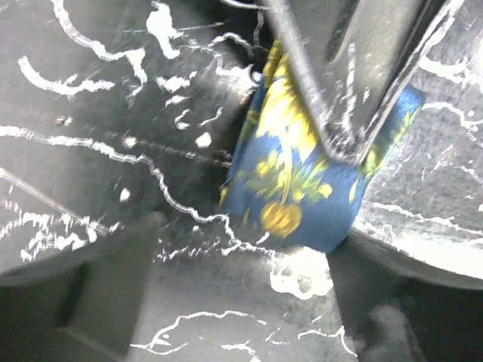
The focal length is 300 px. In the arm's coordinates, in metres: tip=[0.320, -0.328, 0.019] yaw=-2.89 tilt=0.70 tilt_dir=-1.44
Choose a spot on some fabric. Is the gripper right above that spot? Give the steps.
Fabric: pixel (287, 191)
Where the gripper would land: (237, 217)
Offset right in the picture ≈ 0.014 m
Offset up in the picture ≈ 0.023 m
Picture right, in the arm's axes = (cos(yaw), sin(yaw)) = (cos(-2.89), sin(-2.89)) = (-0.969, -0.249)
Picture up, in the arm's axes = (-sin(yaw), cos(yaw)) = (0.249, -0.969)
Move = offset right × picture right + offset up × picture up = 0.014 × (-0.969, -0.249) + 0.023 × (0.249, -0.969) = (-0.008, -0.026) m
Goal = tip + move = (0.320, -0.328) + (-0.008, -0.026) = (0.312, -0.354) m
Length of the move = √((-0.008)² + (-0.026)²) = 0.027 m
Lined up (within 0.02 m)? 0.027 ≥ 0.02, so no
